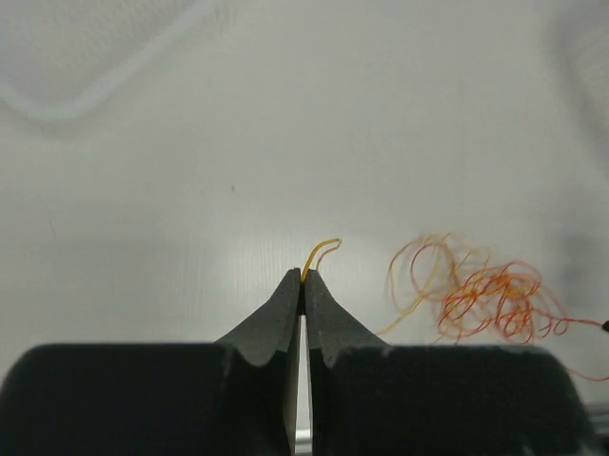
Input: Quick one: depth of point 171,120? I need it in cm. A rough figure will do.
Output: That's 42cm.
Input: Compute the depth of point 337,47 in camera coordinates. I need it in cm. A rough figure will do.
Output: That's 47cm.
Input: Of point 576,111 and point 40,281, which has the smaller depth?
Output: Looks like point 40,281.
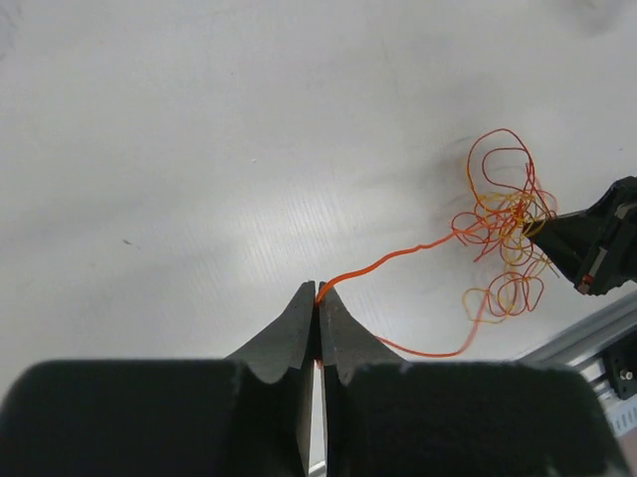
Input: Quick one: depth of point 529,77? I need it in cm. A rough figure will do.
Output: That's 44cm.
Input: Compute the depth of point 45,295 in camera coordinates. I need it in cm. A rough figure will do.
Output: That's 33cm.
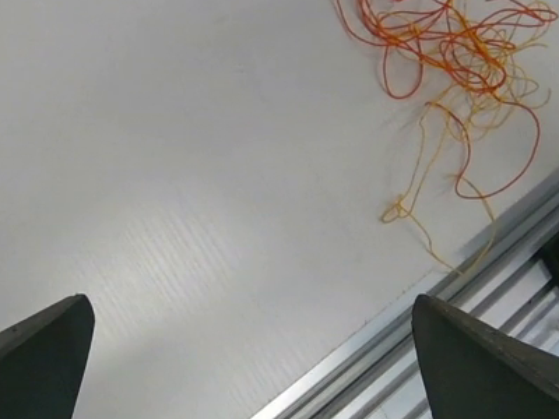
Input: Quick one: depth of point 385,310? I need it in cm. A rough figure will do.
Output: That's 45cm.
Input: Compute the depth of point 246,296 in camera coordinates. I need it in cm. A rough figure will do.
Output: That's 40cm.
